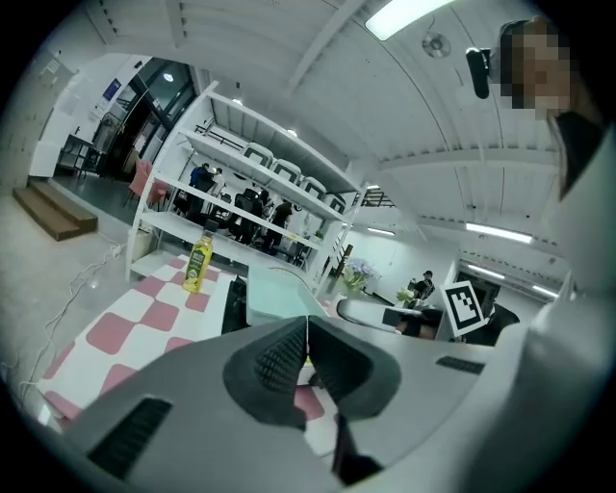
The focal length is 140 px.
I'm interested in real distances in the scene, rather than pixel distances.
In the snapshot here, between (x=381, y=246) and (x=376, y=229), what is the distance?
74.4 cm

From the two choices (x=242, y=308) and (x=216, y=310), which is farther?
(x=242, y=308)

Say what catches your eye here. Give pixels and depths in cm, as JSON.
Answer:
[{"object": "pan", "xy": [274, 294], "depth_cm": 34.5}]

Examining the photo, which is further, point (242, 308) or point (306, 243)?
point (306, 243)

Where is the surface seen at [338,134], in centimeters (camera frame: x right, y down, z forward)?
(50.2, -184.9, 200.5)

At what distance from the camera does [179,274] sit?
371 mm

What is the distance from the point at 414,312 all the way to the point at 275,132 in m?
1.673

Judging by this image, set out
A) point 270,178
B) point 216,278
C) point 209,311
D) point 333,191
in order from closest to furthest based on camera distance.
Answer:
point 209,311 → point 216,278 → point 270,178 → point 333,191

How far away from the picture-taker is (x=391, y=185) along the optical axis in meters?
2.633

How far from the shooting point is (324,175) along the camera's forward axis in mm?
1697

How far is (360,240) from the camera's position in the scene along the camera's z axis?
19.385 feet

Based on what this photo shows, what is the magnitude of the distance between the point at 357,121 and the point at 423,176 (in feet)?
4.894

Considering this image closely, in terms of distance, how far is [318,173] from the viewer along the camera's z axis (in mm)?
1727

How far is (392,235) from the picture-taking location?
4.942m

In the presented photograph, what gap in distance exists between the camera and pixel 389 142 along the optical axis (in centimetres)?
181.1

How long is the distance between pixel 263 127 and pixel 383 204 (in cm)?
481.6

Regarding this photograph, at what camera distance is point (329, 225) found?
204.9cm

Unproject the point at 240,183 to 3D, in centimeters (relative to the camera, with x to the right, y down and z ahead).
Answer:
(-294.2, -278.6, 572.5)
